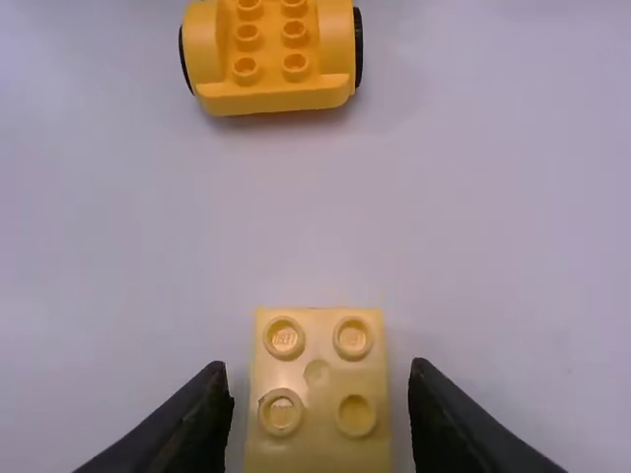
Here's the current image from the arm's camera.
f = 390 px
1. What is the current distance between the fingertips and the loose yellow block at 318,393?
I estimate 0.011m.
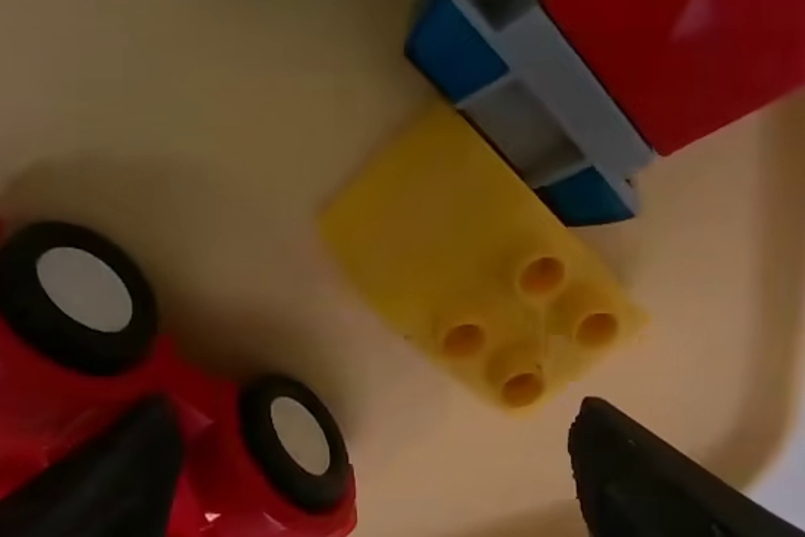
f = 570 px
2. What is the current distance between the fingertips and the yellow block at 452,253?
I estimate 0.032m.
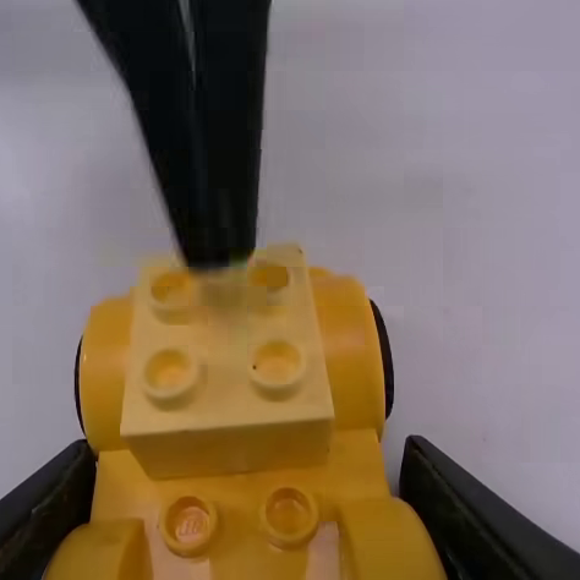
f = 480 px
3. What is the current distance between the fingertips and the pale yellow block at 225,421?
I estimate 0.029m.
